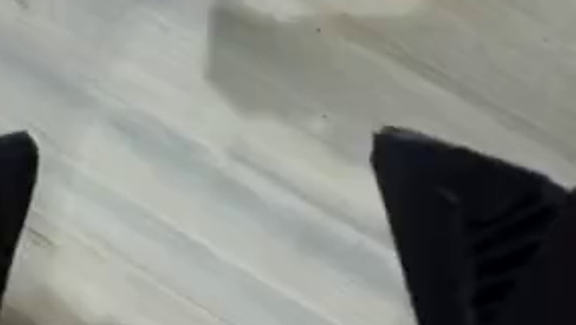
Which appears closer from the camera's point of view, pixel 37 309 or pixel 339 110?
pixel 339 110

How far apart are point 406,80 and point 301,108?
0.174 feet

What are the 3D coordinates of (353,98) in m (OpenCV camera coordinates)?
(0.032, -0.032, 0.370)

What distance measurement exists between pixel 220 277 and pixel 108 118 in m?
0.110

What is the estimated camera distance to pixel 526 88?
356 millimetres

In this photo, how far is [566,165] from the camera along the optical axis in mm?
369

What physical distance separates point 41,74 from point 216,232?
129 mm

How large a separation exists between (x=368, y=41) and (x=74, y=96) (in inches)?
6.24

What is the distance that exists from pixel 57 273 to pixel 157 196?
8.7 centimetres

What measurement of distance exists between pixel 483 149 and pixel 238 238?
13.6 centimetres

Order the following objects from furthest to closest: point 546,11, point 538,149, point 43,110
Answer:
point 43,110
point 538,149
point 546,11

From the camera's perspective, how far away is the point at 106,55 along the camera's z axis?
1.240ft

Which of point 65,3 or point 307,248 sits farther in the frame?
point 307,248

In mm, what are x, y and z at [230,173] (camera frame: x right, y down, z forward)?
(-31, 6, 396)

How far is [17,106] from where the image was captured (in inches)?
15.66

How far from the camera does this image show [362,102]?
370mm

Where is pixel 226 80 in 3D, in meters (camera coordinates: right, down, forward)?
(-0.032, -0.042, 0.375)

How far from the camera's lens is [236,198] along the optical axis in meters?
0.402

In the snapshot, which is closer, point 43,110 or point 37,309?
point 43,110

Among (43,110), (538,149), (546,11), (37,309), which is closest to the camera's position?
(546,11)

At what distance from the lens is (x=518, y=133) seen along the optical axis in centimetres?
36.6

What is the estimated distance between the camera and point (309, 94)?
372 millimetres

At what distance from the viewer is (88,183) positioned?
411 mm
